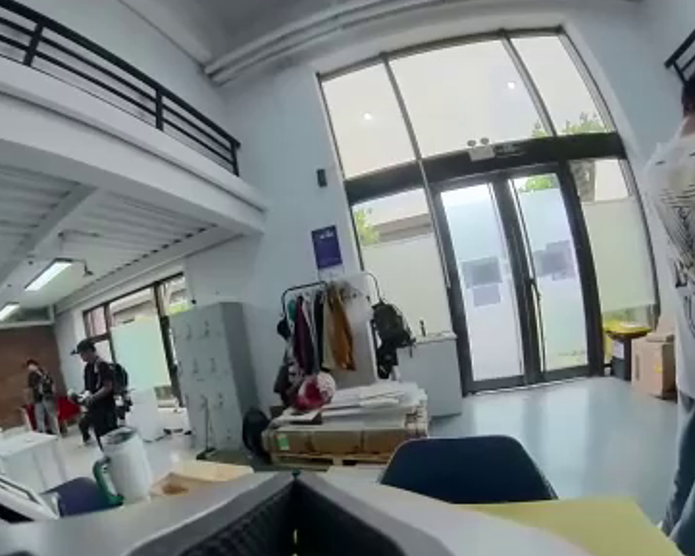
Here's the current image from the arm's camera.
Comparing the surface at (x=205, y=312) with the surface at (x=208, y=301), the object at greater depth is the surface at (x=208, y=301).
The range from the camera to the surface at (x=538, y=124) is 3.18 metres.
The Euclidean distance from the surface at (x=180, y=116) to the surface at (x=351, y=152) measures 2.03 metres.
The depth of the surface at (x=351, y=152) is 3.66 metres.
